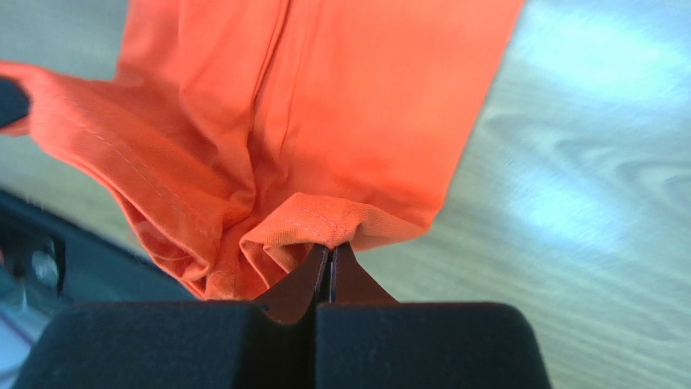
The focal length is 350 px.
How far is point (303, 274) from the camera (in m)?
0.10
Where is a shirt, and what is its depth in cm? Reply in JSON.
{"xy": [324, 97], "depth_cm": 19.4}
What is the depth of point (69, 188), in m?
0.29
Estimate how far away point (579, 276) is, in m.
0.19
